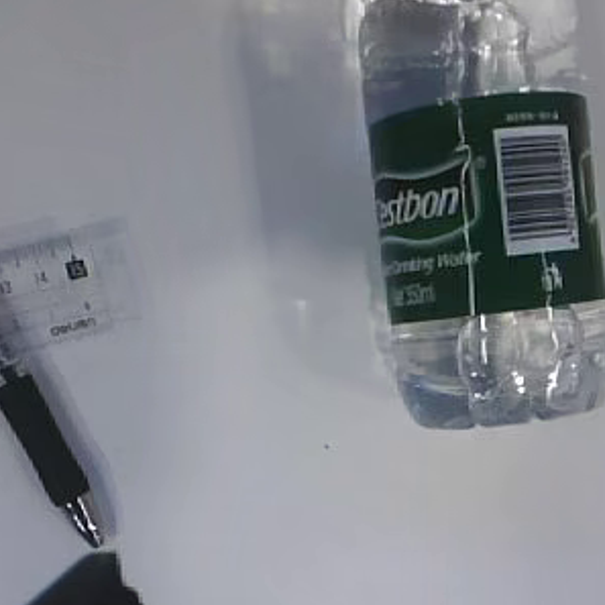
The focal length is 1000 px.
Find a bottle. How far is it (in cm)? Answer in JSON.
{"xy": [475, 106], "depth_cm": 24.6}
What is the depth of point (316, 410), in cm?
30.3
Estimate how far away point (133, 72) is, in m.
0.29
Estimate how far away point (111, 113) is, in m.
0.29
